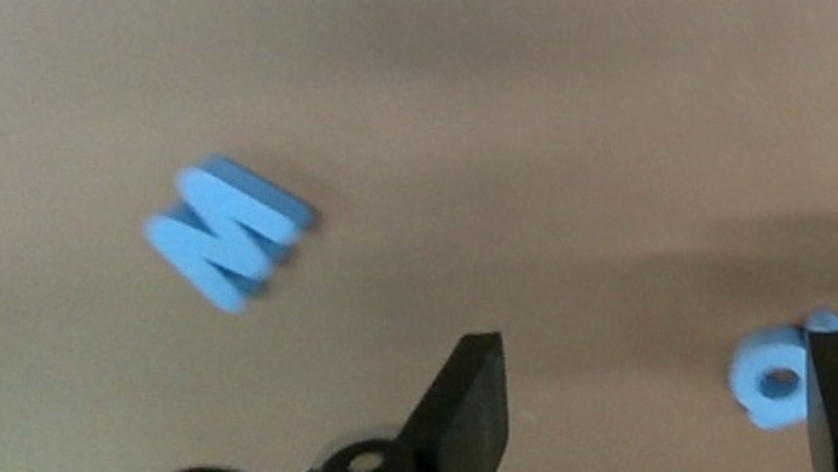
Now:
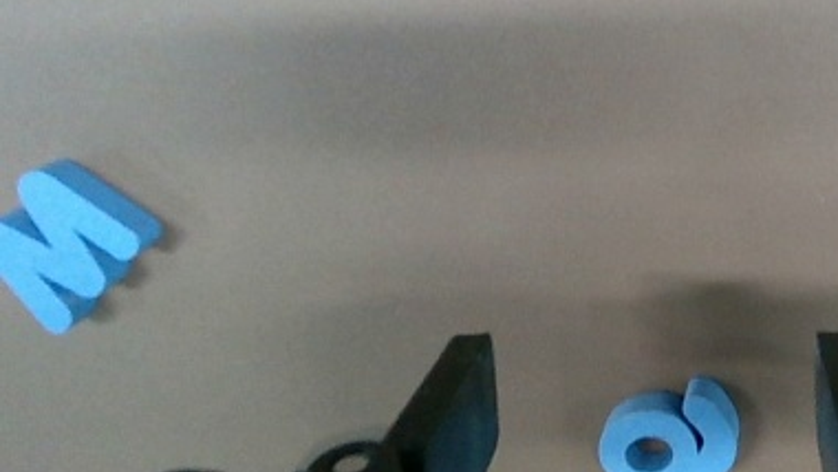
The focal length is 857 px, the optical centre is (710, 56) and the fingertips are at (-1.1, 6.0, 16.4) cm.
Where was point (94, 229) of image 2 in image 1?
[251, 217]
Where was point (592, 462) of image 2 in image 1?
[725, 393]
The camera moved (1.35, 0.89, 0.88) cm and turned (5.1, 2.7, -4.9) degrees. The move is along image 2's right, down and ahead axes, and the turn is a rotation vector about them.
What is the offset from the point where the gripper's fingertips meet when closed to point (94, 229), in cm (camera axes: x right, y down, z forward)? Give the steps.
In image 1: (251, 217)
Lens distortion: small
Corrected for the turn = (251, 217) rotated by (-5.1, -2.7, 4.9) degrees = (172, 259)
Shift in x = 172 - 94 = 78 px
Pixels from centre = 172 - 710 = -538 px
Depth = (focal length * move right - pixels from centre * move ahead) / shift = (857 * 1.35 - (-538) * 0.88) / 78 = (1156.95 - (-473.44)) / 78 = 1630.39 / 78 = 20.9 cm
Right of the camera ~ -15.2 cm
Down from the camera ~ 4.3 cm
From the fingertips = (right, down, depth) - fingertips = (-15.2, 4.3, 20.9) - (-1.1, 6.0, 16.4) = (-14.1, -1.7, 4.5) cm
Would the fingertips close on that exact spot? no
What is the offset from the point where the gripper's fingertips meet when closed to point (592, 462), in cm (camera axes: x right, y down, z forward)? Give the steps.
In image 1: (725, 393)
Lens distortion: small
Corrected for the turn = (725, 393) rotated by (-5.1, -2.7, 4.9) degrees = (651, 483)
Shift in x = 651 - 592 = 59 px
Pixels from centre = 651 - 710 = -59 px
Depth = (focal length * move right - pixels from centre * move ahead) / shift = (857 * 1.35 - (-59) * 0.88) / 59 = (1156.95 - (-51.92)) / 59 = 1208.87 / 59 = 20.5 cm
Right of the camera = (x - centre x) * depth / focal length = (592 - 710) * 20.5 / 857 = -2.8 cm
Down from the camera = (y - centre y) * depth / focal length = (462 - 56) * 20.5 / 857 = 9.7 cm
From the fingertips = (right, down, depth) - fingertips = (-2.8, 9.7, 20.5) - (-1.1, 6.0, 16.4) = (-1.7, 3.7, 4.1) cm
Would the fingertips close on that exact spot? no
